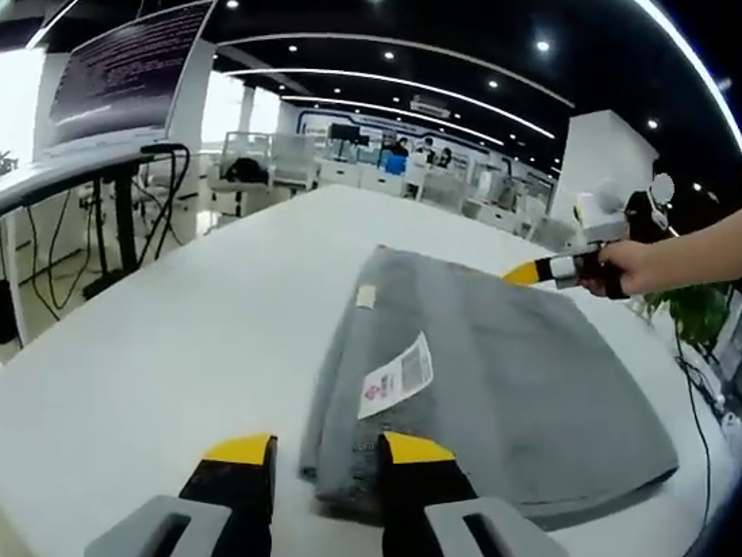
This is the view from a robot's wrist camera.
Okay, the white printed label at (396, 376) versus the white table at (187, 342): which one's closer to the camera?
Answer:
The white printed label is the nearer one.
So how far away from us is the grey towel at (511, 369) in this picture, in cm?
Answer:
The camera is 20.6 cm from the grey towel at (511, 369).
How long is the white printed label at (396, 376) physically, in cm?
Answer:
About 4.7 cm, I think.
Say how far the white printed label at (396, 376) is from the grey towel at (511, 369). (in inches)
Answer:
Close to 5.1 in.
